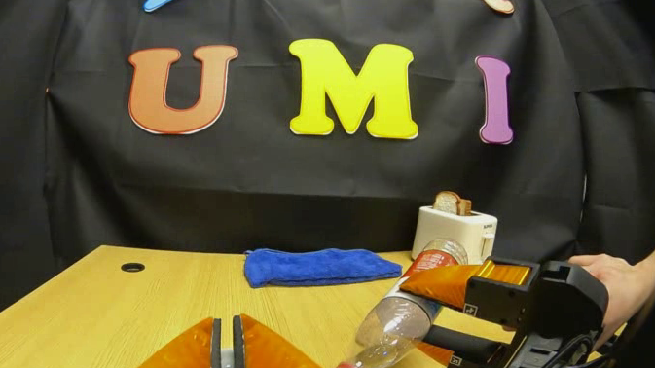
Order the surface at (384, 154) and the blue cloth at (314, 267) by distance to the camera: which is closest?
blue cloth at (314, 267)
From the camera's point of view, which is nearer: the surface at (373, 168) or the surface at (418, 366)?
surface at (418, 366)
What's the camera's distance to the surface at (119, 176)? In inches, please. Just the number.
27.4
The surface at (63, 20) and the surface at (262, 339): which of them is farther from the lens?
surface at (63, 20)
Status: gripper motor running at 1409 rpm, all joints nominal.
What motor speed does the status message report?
The status message reports a gripper motor speed of 1409 rpm.
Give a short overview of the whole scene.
A table stands in front of a black backdrop with large colourful letters on it. On the table are a folded blue cloth and a white toaster holding bread, while a hand-held gripper on the right holds a clear plastic bottle. The orange-tipped fingers of another gripper show at the bottom edge.
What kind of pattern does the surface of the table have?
Light wood grain
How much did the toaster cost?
The photo can't tell us what the toaster cost.
